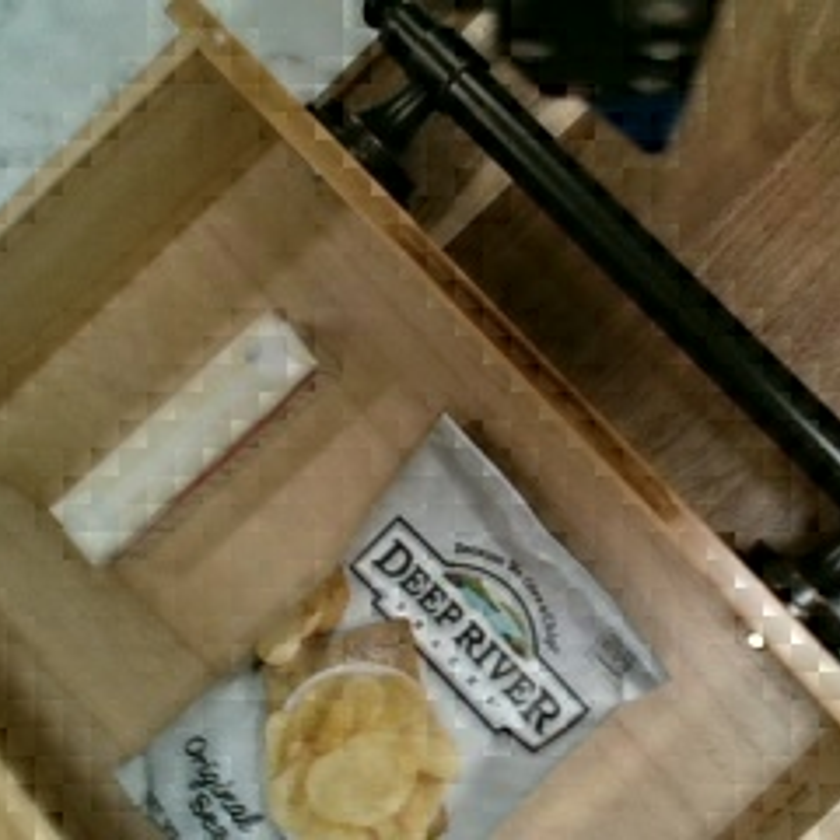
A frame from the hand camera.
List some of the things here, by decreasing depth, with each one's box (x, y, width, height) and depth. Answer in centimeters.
white rectangular block: [52, 315, 263, 252]; 41.0 cm
Deep River chip bag: [119, 416, 546, 424]; 39.1 cm

